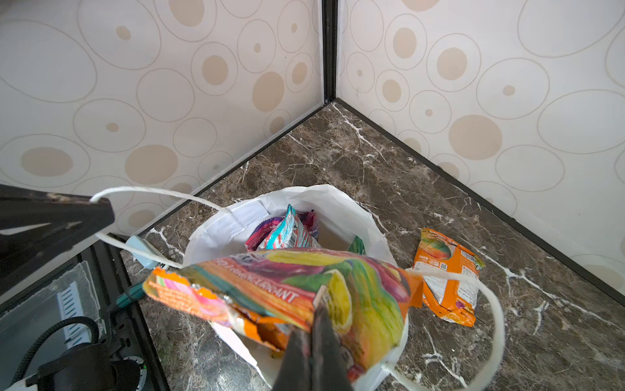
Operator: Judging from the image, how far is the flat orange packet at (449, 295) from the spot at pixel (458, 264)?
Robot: 63 millimeters.
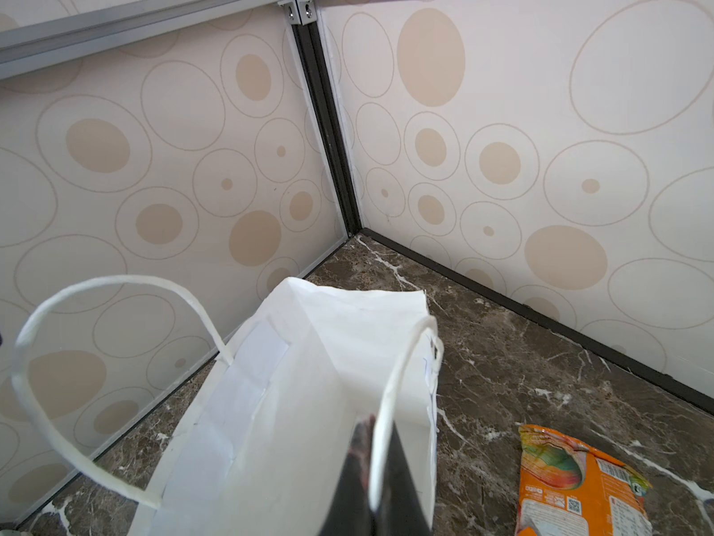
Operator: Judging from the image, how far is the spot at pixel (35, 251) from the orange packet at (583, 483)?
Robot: 659 millimeters.
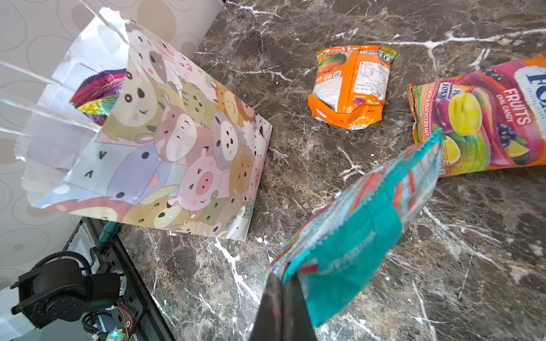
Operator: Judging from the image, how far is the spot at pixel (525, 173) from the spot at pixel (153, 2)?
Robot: 835 millimeters.
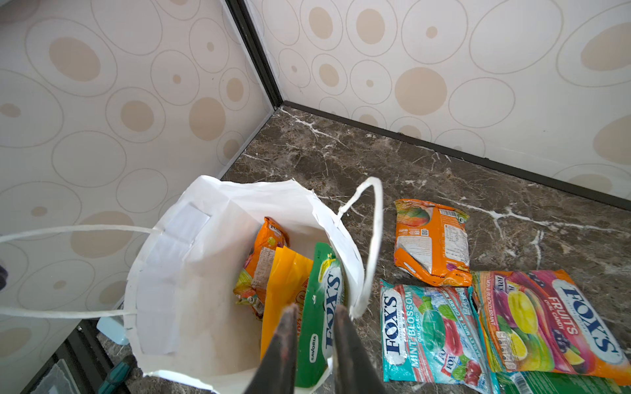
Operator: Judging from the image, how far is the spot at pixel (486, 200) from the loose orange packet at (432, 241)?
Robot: 160 millimeters.
